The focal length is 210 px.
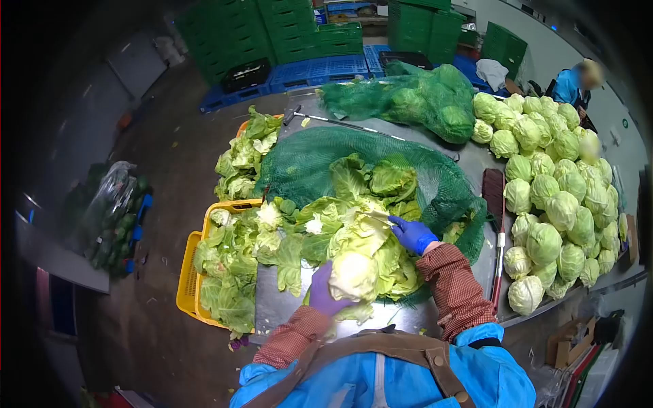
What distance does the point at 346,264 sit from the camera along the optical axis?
0.45 meters

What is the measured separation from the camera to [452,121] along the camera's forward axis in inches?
23.61

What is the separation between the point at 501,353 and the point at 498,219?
50.7 centimetres

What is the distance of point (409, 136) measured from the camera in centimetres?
75.0

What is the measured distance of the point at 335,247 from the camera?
517 millimetres

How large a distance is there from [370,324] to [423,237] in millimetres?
299

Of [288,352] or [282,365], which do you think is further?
[288,352]

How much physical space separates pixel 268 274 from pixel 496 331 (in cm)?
61.5

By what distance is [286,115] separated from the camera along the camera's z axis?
851mm

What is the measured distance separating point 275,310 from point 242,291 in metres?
0.28

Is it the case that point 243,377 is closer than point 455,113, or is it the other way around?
point 243,377

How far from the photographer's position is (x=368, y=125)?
78.5 centimetres

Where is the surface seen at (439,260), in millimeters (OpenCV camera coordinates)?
(200, 82, 364)

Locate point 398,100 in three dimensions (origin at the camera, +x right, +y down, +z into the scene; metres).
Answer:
(0.241, -0.447, 0.687)

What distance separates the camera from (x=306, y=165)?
638 millimetres

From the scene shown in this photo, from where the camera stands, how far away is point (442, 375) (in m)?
0.18

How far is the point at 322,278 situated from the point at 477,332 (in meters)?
0.35

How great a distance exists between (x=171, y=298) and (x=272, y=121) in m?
1.88

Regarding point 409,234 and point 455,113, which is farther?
point 455,113

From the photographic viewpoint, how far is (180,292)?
121.0 centimetres

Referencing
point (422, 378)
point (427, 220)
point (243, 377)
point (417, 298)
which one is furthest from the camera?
point (417, 298)

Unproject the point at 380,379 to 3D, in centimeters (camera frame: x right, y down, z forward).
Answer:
(5.3, 19.2, 19.1)

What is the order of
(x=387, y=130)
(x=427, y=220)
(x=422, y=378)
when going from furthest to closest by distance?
(x=387, y=130) > (x=427, y=220) > (x=422, y=378)
